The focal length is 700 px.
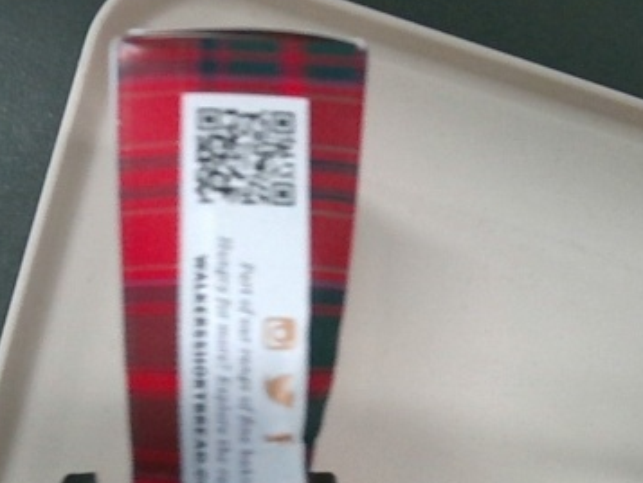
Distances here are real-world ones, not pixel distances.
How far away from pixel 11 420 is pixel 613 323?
19.3cm

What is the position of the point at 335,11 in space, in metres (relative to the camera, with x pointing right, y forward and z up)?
(0.004, 0.219, 0.070)

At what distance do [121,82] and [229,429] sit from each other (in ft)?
0.188

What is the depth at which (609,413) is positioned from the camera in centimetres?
23.8

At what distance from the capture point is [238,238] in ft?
0.354

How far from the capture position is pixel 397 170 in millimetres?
226

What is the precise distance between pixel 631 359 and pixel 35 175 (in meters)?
0.199

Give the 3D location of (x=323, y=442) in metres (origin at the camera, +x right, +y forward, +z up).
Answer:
(0.000, 0.215, -0.062)

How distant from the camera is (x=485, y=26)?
23.5 centimetres

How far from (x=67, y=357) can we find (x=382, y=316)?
9.7cm

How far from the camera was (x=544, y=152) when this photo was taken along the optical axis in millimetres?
238

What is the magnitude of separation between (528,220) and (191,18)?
12.4cm

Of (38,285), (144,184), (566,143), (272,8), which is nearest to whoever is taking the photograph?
(144,184)

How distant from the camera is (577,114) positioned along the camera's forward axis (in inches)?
9.50

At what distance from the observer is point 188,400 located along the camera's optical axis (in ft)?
0.360

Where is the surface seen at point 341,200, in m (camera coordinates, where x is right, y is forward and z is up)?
(0.003, 0.111, 0.006)

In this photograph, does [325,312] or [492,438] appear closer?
[325,312]

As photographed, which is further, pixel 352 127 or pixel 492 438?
pixel 492 438

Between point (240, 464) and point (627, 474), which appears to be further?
point (627, 474)

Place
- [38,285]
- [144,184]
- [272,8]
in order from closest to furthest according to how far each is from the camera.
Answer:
1. [144,184]
2. [38,285]
3. [272,8]

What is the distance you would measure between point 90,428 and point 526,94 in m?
0.173

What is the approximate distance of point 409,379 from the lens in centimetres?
22.2

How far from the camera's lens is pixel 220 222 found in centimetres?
10.7
